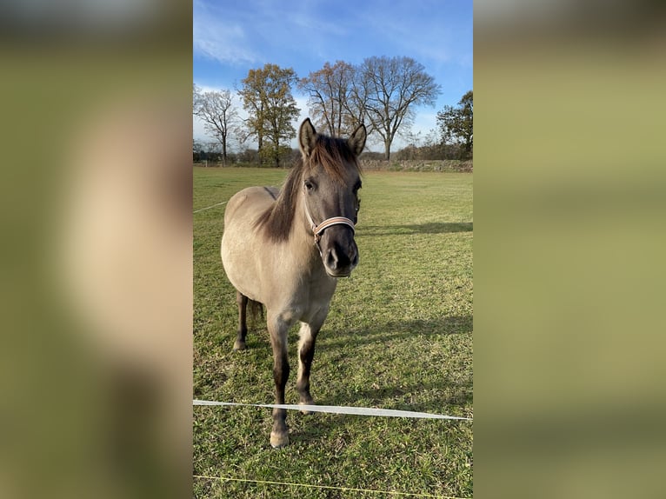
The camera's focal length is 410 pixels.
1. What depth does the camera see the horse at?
1.98 metres
